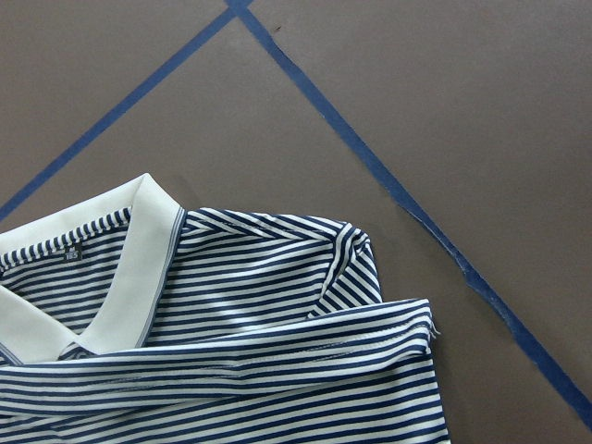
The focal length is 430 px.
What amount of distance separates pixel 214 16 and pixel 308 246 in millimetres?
195

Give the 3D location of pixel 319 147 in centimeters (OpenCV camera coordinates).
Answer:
(1.5, -5.0, 29.3)

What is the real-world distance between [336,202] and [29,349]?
0.801 ft

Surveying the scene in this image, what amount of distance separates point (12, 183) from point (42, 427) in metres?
0.189

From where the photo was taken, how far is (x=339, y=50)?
30.1cm

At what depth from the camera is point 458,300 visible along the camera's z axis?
0.846 ft

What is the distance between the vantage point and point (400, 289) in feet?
0.875

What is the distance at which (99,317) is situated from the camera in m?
0.303

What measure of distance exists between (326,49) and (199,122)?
10.6cm

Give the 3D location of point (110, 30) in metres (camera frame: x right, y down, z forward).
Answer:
(-0.152, -0.156, 0.349)

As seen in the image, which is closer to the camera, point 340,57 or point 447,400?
point 447,400

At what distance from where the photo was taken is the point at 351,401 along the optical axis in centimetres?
25.5

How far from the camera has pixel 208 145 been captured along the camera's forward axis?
1.025 ft

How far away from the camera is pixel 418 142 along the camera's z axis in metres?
0.278

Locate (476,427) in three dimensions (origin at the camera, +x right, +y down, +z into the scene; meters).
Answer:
(0.103, 0.119, 0.244)

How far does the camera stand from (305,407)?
0.853ft

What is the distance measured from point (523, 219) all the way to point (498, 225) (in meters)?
0.014

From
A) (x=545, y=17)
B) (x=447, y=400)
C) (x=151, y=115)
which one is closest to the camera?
(x=447, y=400)

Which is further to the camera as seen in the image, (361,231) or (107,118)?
(107,118)

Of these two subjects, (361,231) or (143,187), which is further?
(143,187)

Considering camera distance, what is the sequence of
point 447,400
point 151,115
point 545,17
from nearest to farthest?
1. point 447,400
2. point 545,17
3. point 151,115

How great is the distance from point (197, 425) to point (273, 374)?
0.062m

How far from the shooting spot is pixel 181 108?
1.057 ft
